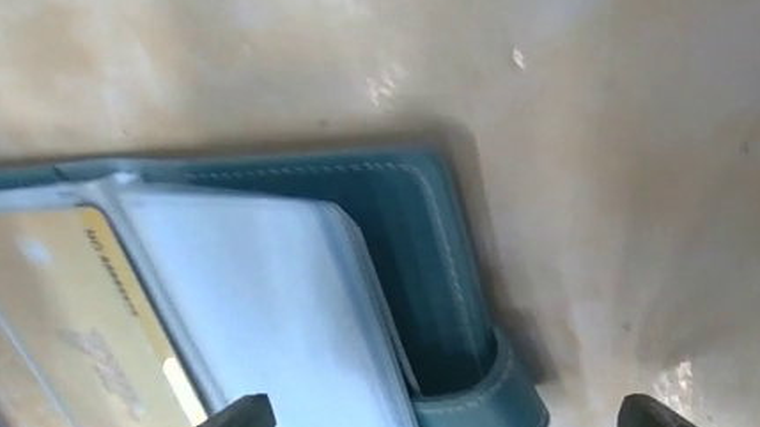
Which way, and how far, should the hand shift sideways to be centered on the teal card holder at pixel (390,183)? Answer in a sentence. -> It comes to 10 millimeters left.
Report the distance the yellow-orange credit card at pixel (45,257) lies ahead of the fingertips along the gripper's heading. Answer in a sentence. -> I'd say 52 millimeters.
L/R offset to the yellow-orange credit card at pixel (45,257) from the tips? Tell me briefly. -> 102 millimeters left.
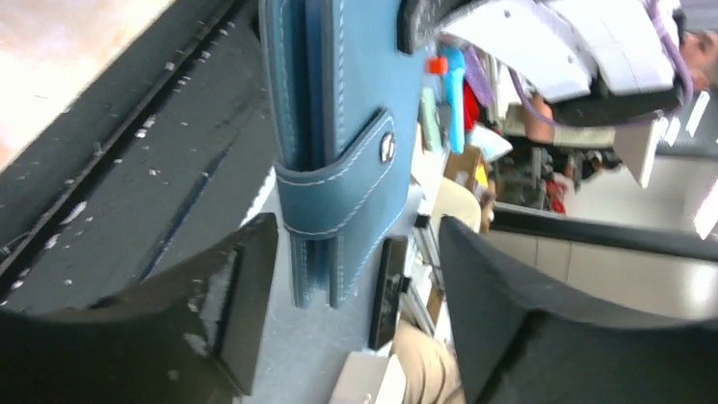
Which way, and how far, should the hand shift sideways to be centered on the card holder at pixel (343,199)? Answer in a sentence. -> It comes to 3 millimeters left.
